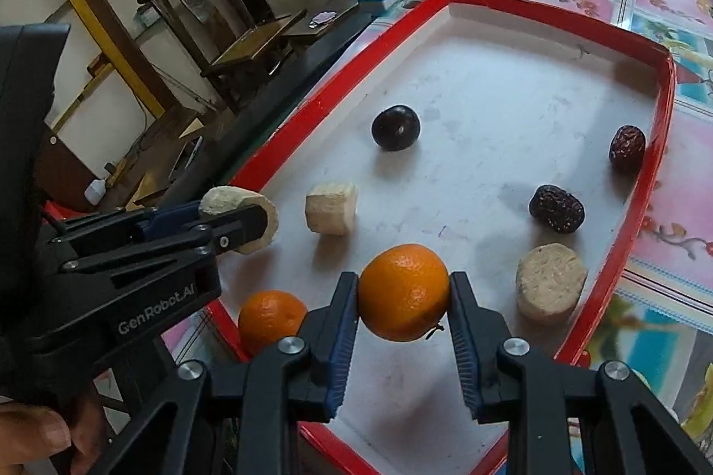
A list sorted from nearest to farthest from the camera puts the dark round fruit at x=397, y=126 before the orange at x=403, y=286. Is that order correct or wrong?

wrong

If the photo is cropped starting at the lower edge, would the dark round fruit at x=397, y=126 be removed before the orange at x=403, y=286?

no

